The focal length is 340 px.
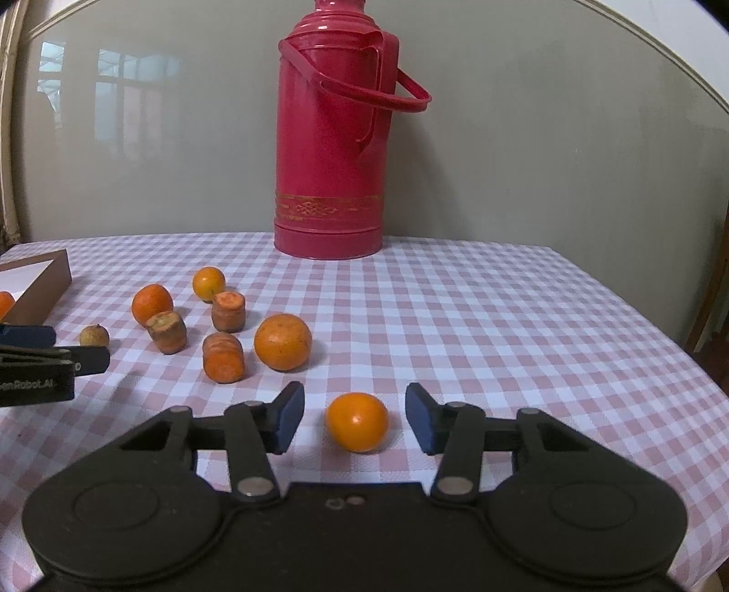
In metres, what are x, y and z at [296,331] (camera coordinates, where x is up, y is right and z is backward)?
(-0.015, -0.039, -0.220)

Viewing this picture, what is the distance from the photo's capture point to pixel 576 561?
0.03 m

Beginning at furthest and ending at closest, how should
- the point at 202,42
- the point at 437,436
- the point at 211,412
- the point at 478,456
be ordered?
the point at 202,42 → the point at 211,412 → the point at 437,436 → the point at 478,456

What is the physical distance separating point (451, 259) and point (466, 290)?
10.0 cm

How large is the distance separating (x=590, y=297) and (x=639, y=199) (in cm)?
41.1

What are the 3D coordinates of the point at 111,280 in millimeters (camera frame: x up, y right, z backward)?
(36, -305, -346)

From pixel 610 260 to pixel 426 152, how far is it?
0.47m

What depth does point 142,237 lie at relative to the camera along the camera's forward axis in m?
0.50

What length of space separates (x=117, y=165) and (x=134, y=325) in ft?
1.47

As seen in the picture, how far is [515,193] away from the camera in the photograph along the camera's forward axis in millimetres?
531

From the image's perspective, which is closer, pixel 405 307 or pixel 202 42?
pixel 405 307

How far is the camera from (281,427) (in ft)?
0.33

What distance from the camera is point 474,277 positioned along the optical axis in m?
0.40

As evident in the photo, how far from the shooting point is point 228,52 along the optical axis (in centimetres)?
41.6

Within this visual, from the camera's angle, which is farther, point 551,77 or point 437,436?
point 551,77

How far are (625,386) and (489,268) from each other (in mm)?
255

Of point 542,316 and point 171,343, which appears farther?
point 542,316

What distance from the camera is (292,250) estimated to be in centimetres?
42.8

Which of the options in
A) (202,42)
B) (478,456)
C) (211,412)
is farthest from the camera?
(202,42)

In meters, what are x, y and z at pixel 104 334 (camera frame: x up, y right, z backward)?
(-0.021, -0.202, -0.218)

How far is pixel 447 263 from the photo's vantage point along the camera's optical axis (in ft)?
1.43

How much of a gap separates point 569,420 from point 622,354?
0.456ft

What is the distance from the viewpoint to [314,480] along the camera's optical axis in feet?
0.50
